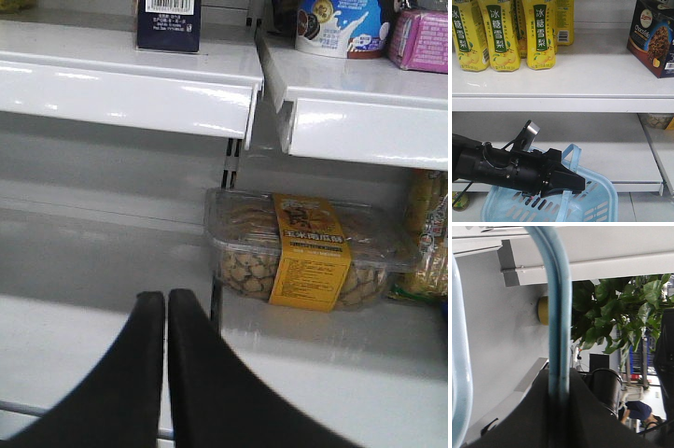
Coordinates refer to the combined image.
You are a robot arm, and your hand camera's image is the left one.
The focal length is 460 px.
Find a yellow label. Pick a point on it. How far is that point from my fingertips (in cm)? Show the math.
Where the fingertips would meet: at (165, 324), depth ≈ 12.0 cm
Yellow label: at (303, 246), depth ≈ 50.3 cm
Forward = object depth - fingertip depth = 50.3 - 12.0 = 38.3 cm
Right of the fingertips ≈ 15.0 cm
Down from the fingertips ≈ 1.0 cm
Distance = √(forward² + right² + down²) = √(38.3² + 15.0² + 1.0²) = 41.1 cm
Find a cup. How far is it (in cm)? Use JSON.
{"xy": [336, 22], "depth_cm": 33.8}
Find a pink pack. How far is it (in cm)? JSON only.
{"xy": [429, 38], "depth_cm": 30.0}
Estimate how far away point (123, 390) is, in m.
0.073
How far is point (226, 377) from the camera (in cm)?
7.7
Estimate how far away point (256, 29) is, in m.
0.542
